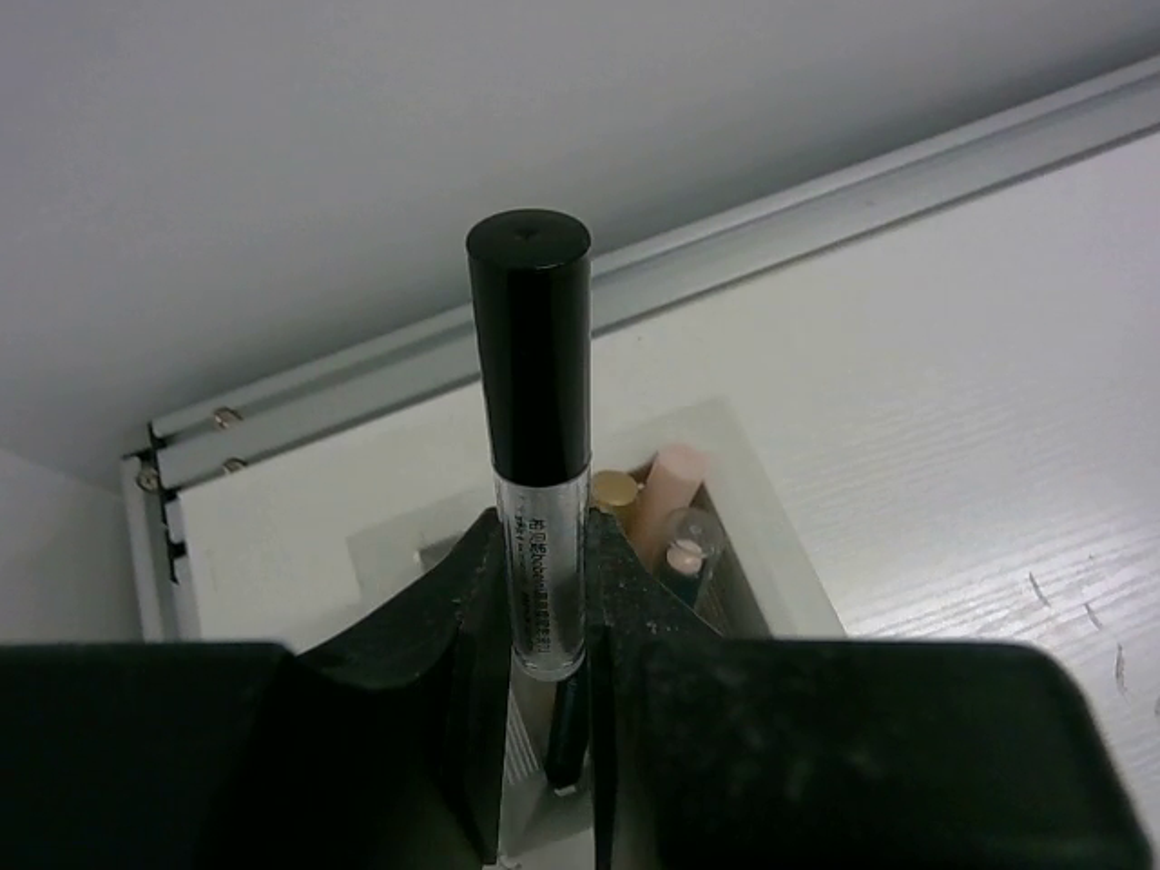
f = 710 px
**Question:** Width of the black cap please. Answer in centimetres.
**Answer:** 1.4 cm

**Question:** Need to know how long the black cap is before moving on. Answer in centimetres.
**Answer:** 3.8 cm

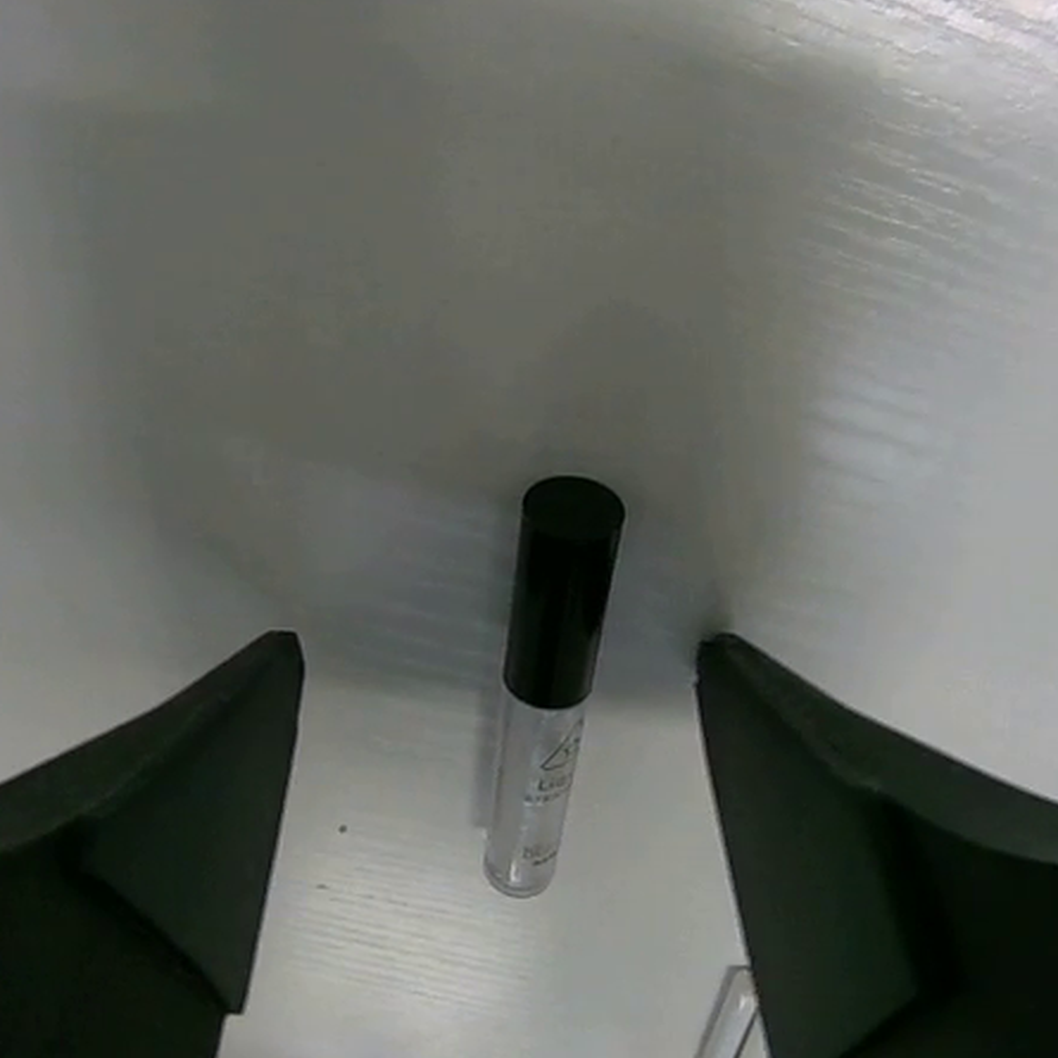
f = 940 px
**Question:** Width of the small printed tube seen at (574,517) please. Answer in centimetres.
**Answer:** 1.3 cm

